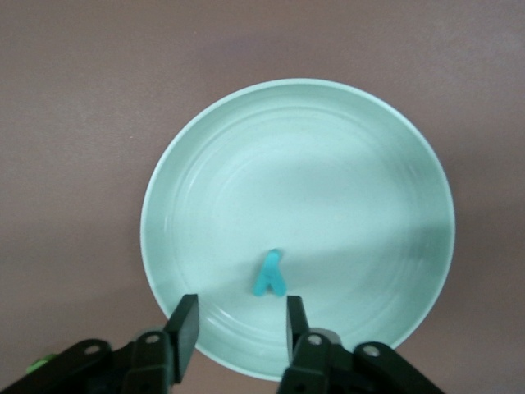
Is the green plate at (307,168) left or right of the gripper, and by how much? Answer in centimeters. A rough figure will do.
right 4 cm
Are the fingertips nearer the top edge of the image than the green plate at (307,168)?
no
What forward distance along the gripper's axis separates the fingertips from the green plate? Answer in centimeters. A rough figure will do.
6 cm
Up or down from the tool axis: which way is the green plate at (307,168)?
up
